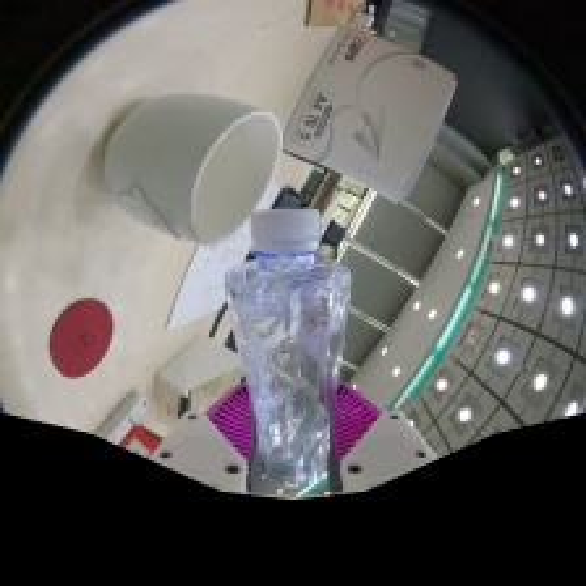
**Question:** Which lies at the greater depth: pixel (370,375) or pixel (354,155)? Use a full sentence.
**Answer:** Ranking pixel (370,375) and pixel (354,155) by depth, the farther comes out as pixel (370,375).

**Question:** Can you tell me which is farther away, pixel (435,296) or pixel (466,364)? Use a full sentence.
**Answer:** Between pixel (435,296) and pixel (466,364), the more distant from the lens is pixel (435,296).

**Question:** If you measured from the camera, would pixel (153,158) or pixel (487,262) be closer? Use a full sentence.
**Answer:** Comparing how far pixel (153,158) and pixel (487,262) are from the camera, the nearer is pixel (153,158).

